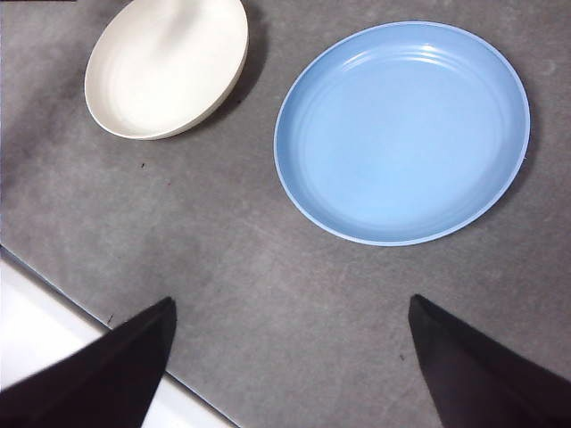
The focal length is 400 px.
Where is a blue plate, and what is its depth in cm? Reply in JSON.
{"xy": [401, 138], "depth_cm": 34.4}
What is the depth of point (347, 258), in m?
0.332
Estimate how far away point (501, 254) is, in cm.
29.7
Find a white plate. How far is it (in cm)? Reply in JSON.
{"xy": [165, 64], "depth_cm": 45.6}
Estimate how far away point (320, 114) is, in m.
0.372
